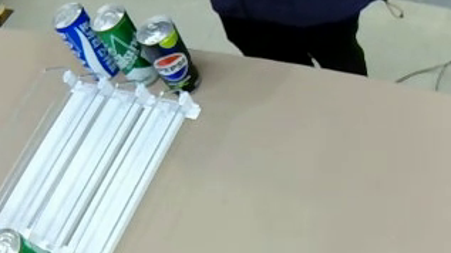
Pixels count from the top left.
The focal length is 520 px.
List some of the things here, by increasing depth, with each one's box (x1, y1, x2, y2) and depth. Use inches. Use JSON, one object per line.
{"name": "blue soda can", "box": [137, 16, 201, 92], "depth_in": 25.4}
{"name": "green soda can", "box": [91, 4, 158, 85], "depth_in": 26.2}
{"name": "blue soda can", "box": [54, 3, 120, 78], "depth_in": 27.5}

